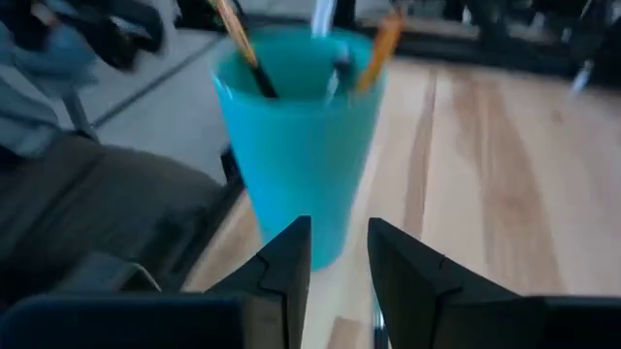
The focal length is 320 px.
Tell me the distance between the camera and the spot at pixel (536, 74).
about 16.0 in
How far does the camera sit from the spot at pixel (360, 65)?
about 6.0 in
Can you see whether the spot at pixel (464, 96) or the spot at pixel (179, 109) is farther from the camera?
the spot at pixel (179, 109)
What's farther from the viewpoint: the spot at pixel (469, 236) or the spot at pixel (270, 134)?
the spot at pixel (469, 236)
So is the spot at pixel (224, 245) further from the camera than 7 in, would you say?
yes
